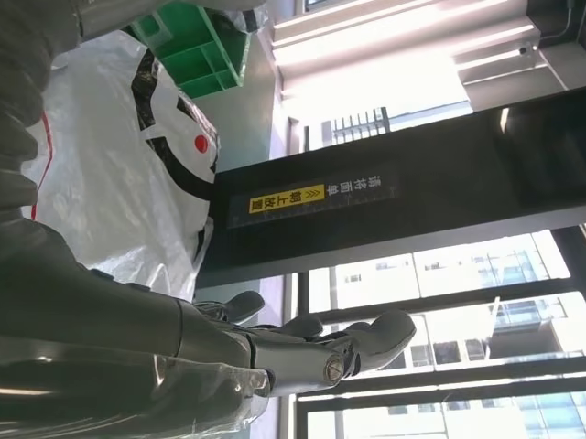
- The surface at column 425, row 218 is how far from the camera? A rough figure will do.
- About 38cm from the camera.
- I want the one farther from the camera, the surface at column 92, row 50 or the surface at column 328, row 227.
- It's the surface at column 328, row 227.
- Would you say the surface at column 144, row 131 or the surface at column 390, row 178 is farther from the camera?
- The farther one is the surface at column 390, row 178.
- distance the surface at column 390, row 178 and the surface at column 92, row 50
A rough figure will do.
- Roughly 30cm.
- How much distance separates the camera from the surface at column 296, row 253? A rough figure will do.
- The camera is 40cm from the surface at column 296, row 253.
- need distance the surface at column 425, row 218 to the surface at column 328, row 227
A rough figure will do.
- The distance is about 10cm.
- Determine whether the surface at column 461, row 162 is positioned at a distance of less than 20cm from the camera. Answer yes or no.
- no
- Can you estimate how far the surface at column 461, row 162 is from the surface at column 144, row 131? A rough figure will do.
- Estimated: 31cm.
